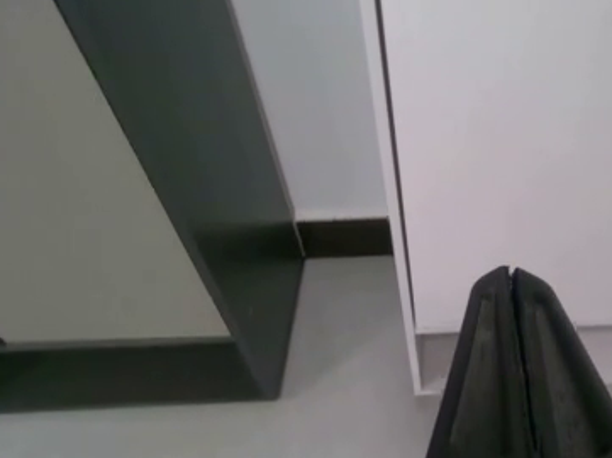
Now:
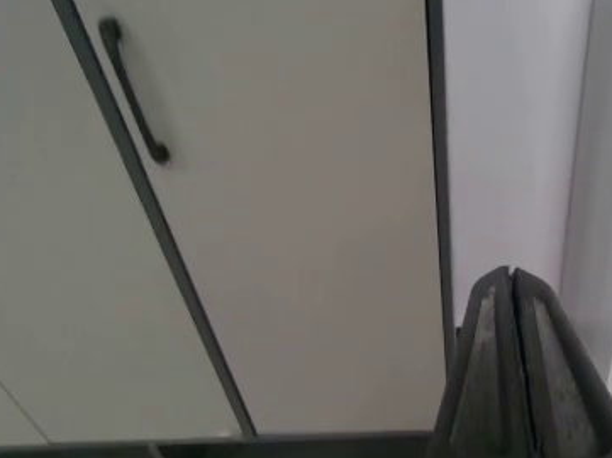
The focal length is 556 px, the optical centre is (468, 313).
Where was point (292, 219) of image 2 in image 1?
out of view
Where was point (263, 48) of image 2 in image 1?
out of view
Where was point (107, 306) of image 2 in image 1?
out of view
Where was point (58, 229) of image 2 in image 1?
out of view
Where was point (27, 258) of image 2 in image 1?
out of view
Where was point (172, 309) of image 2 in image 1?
out of view
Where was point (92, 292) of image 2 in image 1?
out of view
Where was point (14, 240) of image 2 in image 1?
out of view
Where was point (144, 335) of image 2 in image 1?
out of view
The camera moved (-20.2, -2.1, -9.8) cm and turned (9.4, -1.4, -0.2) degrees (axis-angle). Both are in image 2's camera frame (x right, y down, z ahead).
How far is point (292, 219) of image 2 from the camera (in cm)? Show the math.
Same point in image 1: out of view, so can't triangulate
Depth ≈ 46.2 cm
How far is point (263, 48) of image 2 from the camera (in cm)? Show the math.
Same point in image 1: out of view, so can't triangulate
Depth ≈ 37.6 cm
